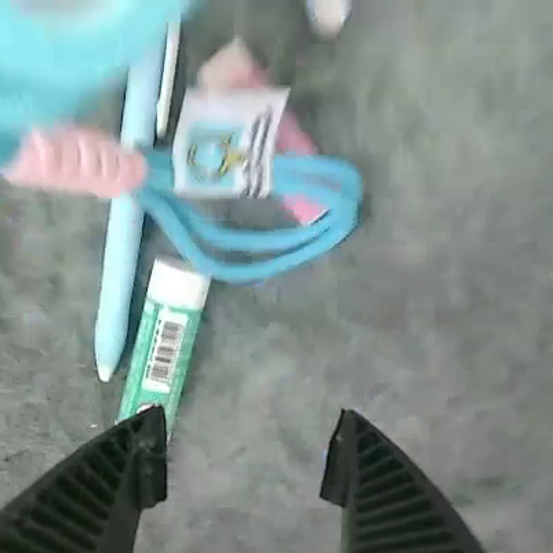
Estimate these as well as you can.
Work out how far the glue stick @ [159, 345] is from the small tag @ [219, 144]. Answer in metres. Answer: 0.07 metres
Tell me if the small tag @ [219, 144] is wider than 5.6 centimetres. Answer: no
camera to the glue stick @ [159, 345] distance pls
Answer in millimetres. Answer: 226 millimetres
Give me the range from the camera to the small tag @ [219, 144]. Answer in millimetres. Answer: 208 millimetres
